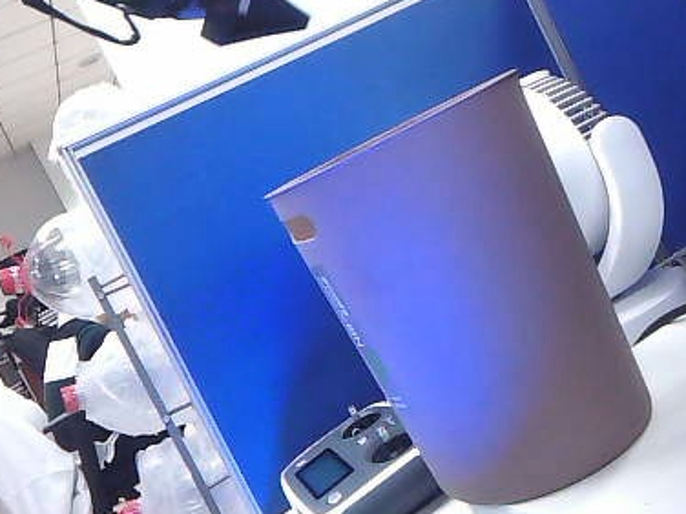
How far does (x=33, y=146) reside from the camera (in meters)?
5.522

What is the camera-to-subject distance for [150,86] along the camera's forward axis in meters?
2.282

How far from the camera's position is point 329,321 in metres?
0.921

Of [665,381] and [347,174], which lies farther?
[665,381]

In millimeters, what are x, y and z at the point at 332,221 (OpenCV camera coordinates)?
(-6, -23, 530)

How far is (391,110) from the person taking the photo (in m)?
0.959

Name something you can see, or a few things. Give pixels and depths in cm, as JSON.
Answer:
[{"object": "trash can", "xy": [477, 319], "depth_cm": 52.8}, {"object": "white rounded appliance", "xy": [606, 183], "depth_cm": 78.5}]

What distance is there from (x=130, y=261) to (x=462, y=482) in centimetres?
43.0

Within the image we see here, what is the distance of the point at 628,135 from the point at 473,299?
0.347m

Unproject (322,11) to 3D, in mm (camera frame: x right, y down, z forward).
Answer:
(-54, -631, 2110)

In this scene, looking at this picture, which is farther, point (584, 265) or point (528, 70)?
point (528, 70)

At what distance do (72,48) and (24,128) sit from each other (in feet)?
2.161

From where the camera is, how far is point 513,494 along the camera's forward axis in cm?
55.9

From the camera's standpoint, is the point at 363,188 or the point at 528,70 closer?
the point at 363,188

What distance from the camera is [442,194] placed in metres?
0.509

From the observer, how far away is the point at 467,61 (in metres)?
0.997

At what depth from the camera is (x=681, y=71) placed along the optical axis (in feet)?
2.934

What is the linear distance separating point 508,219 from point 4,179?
18.041ft
